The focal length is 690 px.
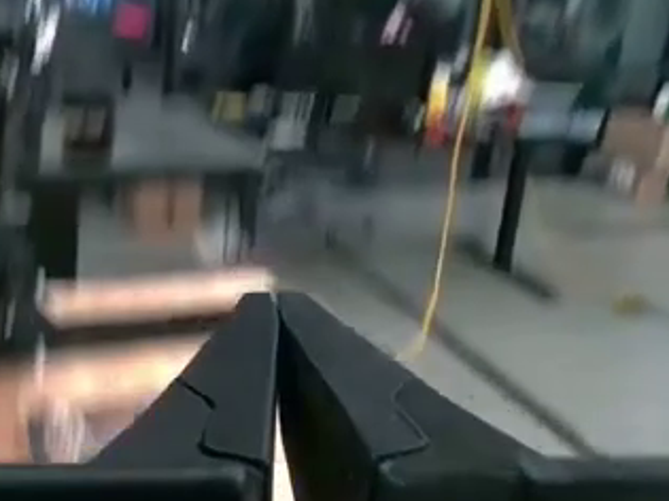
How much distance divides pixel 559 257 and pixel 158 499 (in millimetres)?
3877

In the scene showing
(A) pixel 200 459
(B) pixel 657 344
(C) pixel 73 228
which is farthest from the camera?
(B) pixel 657 344

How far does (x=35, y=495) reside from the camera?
33 mm

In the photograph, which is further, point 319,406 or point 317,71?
point 317,71

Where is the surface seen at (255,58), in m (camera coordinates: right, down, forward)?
(-0.431, -1.056, 3.721)

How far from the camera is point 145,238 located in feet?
10.195

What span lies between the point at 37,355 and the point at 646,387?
7.736 feet

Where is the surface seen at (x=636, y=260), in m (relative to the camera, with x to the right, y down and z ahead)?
(1.514, 0.037, 3.848)

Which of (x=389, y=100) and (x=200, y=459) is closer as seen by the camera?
(x=200, y=459)

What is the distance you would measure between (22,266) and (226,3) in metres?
3.124

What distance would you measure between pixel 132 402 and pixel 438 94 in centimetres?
225.8

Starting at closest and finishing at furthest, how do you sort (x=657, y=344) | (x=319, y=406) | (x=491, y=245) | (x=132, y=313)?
(x=319, y=406) → (x=132, y=313) → (x=657, y=344) → (x=491, y=245)

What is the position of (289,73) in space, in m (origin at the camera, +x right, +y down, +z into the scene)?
(-0.184, -0.726, 2.795)

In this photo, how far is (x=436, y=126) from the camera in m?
2.683

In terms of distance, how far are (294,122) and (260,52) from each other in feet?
4.349

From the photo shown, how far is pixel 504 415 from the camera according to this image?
2327 millimetres

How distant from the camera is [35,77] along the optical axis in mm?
497

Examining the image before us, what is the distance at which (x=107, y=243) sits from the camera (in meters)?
3.026

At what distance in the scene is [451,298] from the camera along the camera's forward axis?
3121 mm

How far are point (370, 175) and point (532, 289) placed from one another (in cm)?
110.7

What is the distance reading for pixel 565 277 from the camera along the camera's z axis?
3.533m

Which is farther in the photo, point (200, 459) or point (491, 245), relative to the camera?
point (491, 245)

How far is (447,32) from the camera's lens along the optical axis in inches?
98.73
